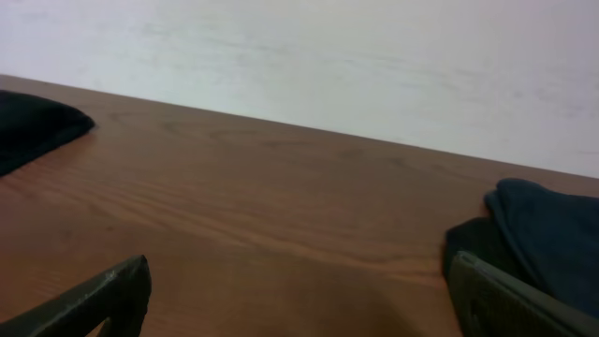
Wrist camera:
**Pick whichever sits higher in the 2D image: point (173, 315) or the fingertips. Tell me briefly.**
In the 2D image, the fingertips appear higher than point (173, 315).

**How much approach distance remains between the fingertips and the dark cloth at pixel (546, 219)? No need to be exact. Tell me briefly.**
Around 0.22 m to go.

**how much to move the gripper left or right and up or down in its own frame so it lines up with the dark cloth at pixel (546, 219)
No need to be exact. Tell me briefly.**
Go 0.29 m right and 0.13 m down.

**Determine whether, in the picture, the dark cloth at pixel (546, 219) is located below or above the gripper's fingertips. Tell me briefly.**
The dark cloth at pixel (546, 219) appears above the gripper's fingertips in the picture.

